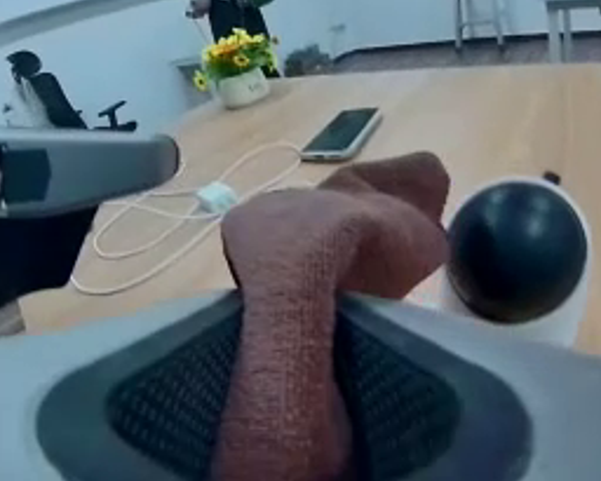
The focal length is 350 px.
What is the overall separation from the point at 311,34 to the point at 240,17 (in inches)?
69.28

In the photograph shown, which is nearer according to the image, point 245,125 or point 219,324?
point 219,324

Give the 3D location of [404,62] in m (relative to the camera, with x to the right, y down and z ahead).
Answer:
(1.148, -1.830, 3.347)

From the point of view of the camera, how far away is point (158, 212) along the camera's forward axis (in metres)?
0.456

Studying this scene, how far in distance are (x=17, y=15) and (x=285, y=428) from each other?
2977mm

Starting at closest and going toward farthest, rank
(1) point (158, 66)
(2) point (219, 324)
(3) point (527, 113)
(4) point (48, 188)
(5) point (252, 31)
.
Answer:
(2) point (219, 324), (4) point (48, 188), (3) point (527, 113), (5) point (252, 31), (1) point (158, 66)

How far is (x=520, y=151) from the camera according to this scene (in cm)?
35.2

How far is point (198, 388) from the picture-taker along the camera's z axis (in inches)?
3.76

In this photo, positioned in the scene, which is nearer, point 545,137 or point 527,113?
point 545,137

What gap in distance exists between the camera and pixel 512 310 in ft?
0.464

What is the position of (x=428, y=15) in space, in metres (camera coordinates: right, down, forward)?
(1.504, -2.433, 3.297)

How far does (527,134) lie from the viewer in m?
0.371

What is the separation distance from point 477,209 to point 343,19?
473.7cm

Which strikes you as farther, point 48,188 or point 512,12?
point 512,12

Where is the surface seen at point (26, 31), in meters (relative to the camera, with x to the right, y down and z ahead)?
(-2.006, -1.337, 1.835)

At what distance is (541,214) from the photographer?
0.131m

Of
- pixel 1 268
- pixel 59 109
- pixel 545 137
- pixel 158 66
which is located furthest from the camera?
pixel 158 66

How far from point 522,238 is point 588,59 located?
3267 mm

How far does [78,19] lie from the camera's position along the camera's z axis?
6.727 feet

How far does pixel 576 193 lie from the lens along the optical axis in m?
0.275

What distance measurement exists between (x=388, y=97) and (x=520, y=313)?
535 millimetres

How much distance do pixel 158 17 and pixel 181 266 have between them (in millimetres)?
3034

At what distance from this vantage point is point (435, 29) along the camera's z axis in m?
3.360
